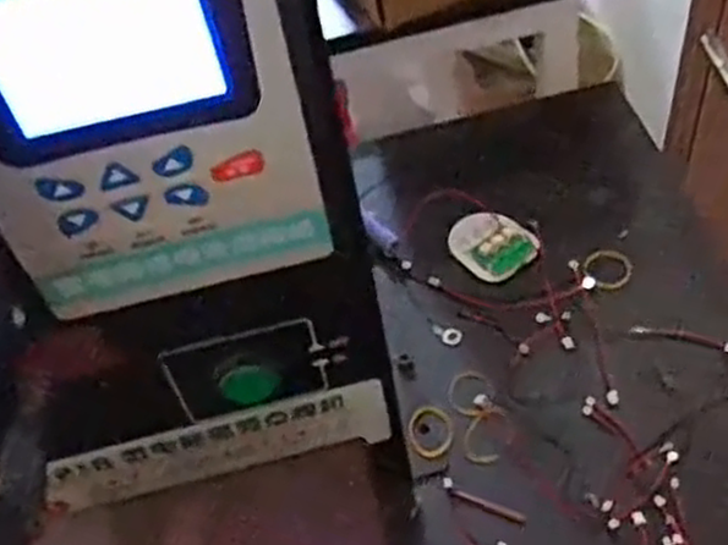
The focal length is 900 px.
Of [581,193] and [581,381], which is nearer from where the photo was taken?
[581,381]

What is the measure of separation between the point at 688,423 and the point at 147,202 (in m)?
0.335

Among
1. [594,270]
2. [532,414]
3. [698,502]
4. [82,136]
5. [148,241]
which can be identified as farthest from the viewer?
[594,270]

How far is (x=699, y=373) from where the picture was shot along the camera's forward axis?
0.523 m

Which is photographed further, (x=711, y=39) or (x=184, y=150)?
(x=711, y=39)

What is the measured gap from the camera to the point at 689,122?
3.700 ft

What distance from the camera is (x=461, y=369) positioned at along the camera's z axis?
0.547 metres

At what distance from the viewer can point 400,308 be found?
579 mm

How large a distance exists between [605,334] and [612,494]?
0.111 m

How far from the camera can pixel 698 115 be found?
3.627ft

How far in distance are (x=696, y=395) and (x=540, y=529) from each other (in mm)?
127

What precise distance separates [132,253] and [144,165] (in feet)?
0.128

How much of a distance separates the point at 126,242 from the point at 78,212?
2.0cm

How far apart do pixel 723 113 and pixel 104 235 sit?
88.3 centimetres

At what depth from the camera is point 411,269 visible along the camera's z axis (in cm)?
60.8

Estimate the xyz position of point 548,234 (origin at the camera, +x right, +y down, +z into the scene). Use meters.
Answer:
(0.125, -0.026, 0.611)

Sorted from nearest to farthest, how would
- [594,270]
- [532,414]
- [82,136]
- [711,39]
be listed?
[82,136]
[532,414]
[594,270]
[711,39]

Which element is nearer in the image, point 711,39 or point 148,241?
point 148,241

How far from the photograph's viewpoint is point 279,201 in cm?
33.2

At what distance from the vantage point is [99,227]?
0.326 meters

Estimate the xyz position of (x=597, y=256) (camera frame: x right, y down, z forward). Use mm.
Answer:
(154, -11, 591)

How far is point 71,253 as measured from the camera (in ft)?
1.085

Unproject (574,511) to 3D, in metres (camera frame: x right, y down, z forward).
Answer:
(0.115, 0.131, 0.479)
